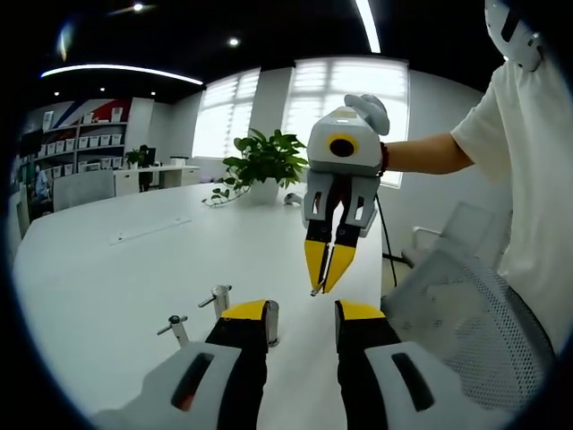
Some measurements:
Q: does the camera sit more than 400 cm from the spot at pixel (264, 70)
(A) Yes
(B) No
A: (B)
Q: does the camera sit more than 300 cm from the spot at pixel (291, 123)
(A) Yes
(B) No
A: (B)
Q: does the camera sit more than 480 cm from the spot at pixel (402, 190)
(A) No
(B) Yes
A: (A)
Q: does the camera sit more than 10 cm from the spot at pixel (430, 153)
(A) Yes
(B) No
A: (A)
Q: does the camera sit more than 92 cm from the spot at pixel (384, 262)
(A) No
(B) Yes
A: (B)
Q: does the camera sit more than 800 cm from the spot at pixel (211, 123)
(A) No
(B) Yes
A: (A)
